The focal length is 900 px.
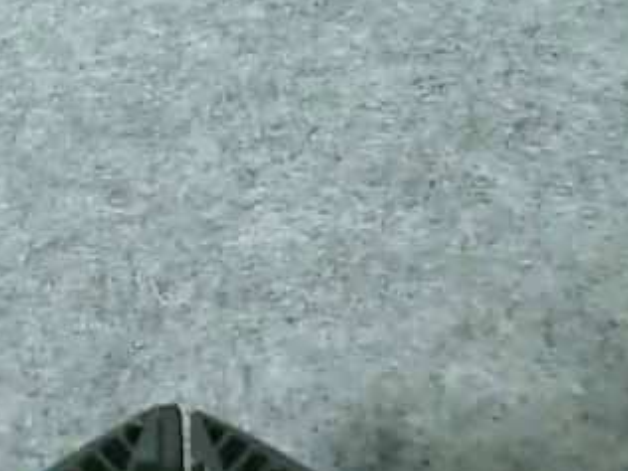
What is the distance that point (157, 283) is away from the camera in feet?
0.59

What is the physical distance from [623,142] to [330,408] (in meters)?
0.09

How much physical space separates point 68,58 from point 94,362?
7.4cm

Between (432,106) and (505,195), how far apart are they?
0.084 feet

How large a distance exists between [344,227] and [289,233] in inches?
0.45

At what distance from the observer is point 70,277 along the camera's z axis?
0.597 feet

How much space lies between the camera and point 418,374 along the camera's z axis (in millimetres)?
177

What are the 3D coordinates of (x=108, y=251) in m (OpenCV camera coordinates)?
(-0.042, 0.003, 0.184)

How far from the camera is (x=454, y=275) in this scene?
0.19 metres

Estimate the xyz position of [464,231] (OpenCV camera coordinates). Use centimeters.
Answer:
(3.1, -0.1, 19.0)

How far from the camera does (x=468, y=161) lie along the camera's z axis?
19.8 cm

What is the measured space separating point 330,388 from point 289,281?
2.3cm

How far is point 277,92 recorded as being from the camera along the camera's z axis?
0.659 feet

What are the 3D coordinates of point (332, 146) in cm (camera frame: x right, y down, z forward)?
(0.4, -1.9, 19.6)

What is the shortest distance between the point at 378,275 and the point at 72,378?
2.53 inches

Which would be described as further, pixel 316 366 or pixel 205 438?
pixel 316 366

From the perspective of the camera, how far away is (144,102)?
0.655 ft

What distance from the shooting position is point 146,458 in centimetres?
11.5

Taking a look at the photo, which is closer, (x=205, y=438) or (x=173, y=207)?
(x=205, y=438)

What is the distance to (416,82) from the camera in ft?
0.67

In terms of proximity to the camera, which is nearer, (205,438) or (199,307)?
(205,438)
